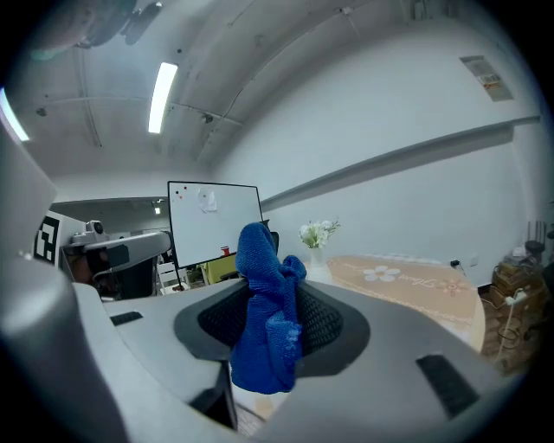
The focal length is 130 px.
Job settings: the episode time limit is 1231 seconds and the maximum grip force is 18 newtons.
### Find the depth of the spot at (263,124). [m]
1.8

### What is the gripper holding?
A blue cloth

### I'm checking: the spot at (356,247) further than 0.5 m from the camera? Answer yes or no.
Yes

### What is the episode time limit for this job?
1231 seconds

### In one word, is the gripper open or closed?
Closed

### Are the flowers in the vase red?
No, the flowers are white.

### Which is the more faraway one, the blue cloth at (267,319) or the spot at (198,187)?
spot at (198,187)

